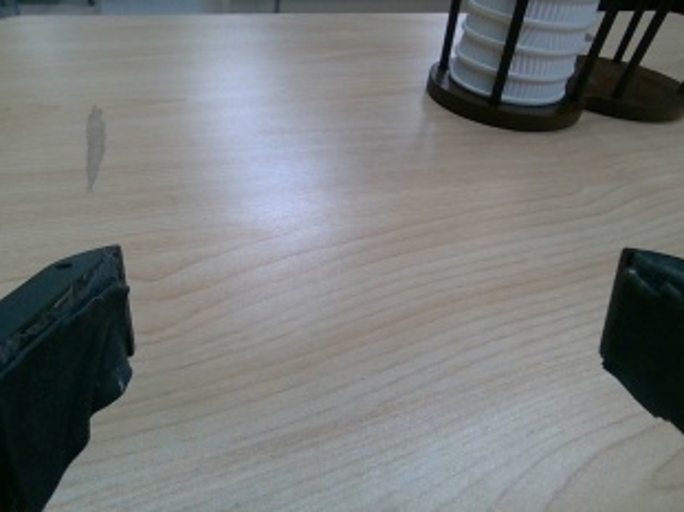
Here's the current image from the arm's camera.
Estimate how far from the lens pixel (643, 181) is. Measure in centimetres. Pixel (643, 181) sits about 27.6 cm away.
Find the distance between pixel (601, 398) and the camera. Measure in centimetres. 15.7 cm from the camera.
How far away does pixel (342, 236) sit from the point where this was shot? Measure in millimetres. It's 206 mm away.
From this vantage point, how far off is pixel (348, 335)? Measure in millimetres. 165 mm, roughly.
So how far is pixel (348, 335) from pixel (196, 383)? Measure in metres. I'd say 0.052 m.
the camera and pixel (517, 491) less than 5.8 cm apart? nope
